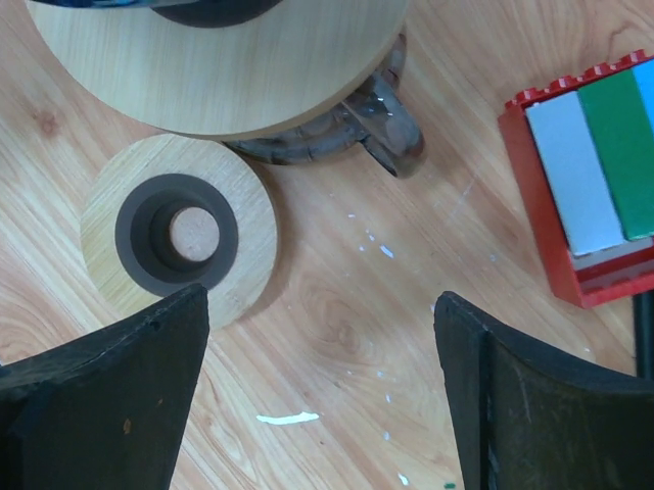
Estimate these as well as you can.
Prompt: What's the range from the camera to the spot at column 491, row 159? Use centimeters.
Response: Roughly 22.2 centimeters

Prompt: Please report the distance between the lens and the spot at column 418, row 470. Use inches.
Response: Roughly 9.3 inches

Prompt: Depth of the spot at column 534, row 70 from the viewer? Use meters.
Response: Roughly 0.216 meters

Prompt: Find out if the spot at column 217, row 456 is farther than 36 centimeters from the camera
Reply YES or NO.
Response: NO

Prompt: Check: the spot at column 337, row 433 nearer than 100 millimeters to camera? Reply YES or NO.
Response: NO

